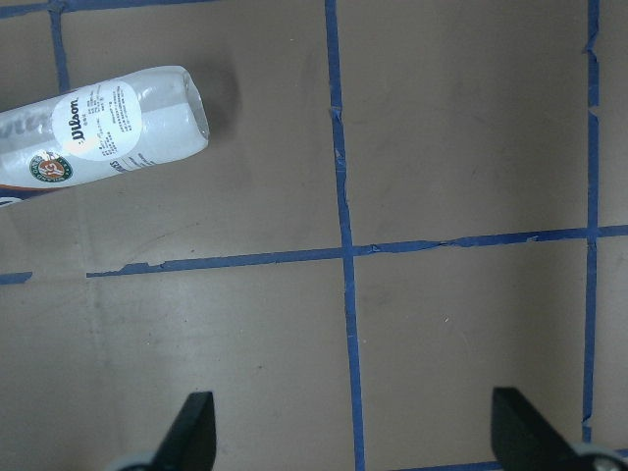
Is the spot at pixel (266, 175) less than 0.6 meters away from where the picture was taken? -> Yep
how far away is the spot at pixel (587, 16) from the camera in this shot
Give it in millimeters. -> 408 millimeters
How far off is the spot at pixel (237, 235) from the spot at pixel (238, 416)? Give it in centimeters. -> 18.5 centimeters
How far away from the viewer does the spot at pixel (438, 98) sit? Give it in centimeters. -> 41.5 centimeters
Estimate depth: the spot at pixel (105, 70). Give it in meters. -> 0.405 meters
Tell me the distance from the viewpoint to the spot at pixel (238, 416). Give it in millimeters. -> 458 millimeters
